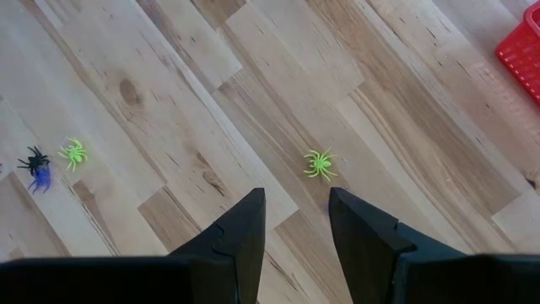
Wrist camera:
Depth-wise, along the approach, the purple spider at pixel (41,178) lies in front of the fingers by 16.8 centimetres.
The yellow-green spider at pixel (321,163) sits 15.9 centimetres from the gripper's fingertips.
